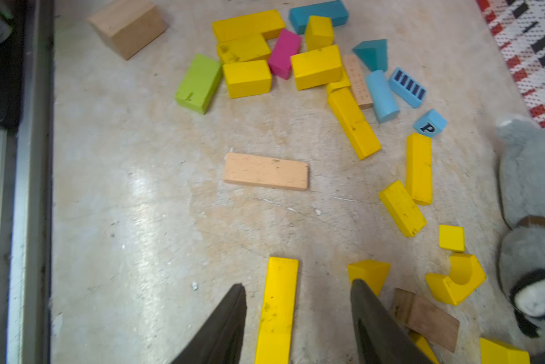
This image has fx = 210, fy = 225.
> To separate the plush dog from the yellow block located at [273, 349] by inserting the gripper between them, on which side of the plush dog does it enter in the image, left or right?
left
> In the camera's view, should the gripper head right or left to get from the plush dog to the yellow block located at [273, 349]?
left
